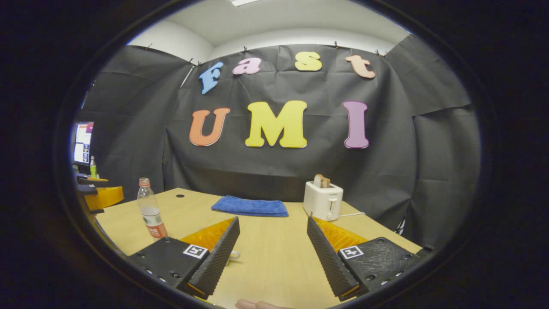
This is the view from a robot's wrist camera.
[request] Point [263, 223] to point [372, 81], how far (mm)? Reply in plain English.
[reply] Point [372, 81] lies at a distance from point [263, 223] of about 1058 millimetres.
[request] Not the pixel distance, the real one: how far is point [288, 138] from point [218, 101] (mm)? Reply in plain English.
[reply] Between point [288, 138] and point [218, 101], the distance is 552 millimetres.
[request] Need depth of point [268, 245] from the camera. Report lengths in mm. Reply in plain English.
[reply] The depth of point [268, 245] is 375 millimetres.
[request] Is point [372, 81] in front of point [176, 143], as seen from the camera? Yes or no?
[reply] yes
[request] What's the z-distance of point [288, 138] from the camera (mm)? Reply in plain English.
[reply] Seen from the camera, point [288, 138] lies at a depth of 741 millimetres.
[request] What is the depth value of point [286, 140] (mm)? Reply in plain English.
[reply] The image puts point [286, 140] at a depth of 743 millimetres.
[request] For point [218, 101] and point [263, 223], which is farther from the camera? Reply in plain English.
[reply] In terms of distance to the camera, between point [218, 101] and point [263, 223] the larger belongs to point [218, 101].
